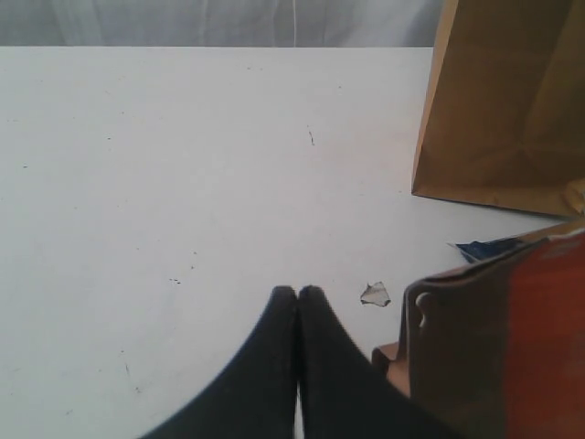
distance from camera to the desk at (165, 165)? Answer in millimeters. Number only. 435
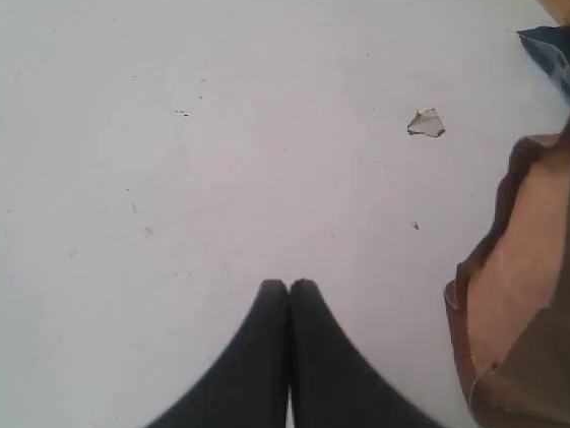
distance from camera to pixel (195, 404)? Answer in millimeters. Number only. 71
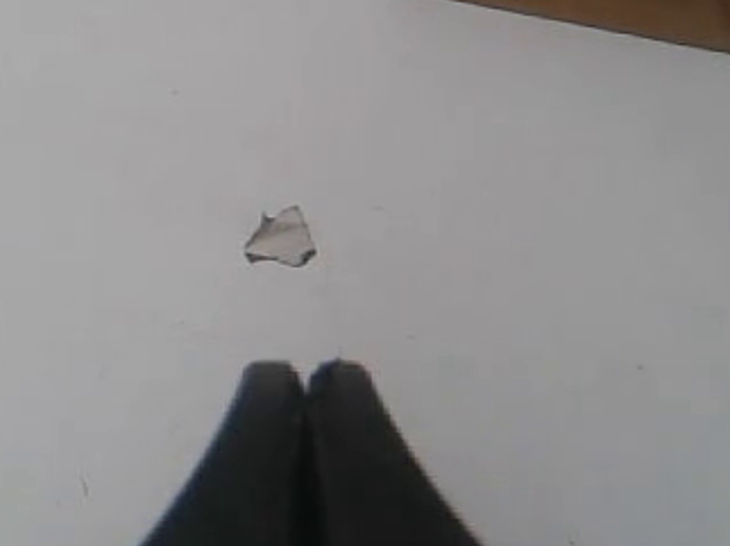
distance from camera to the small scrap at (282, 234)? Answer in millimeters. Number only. 335
